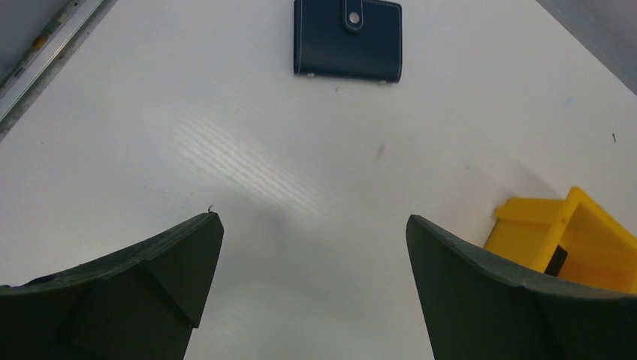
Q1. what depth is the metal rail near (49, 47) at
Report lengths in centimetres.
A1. 26.0

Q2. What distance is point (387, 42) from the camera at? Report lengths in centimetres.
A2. 31.6

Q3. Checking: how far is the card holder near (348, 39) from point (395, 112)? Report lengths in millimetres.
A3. 86

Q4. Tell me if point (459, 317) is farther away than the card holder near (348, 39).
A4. No

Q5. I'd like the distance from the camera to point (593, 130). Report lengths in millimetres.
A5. 406

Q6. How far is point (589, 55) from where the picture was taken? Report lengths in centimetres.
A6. 40.8

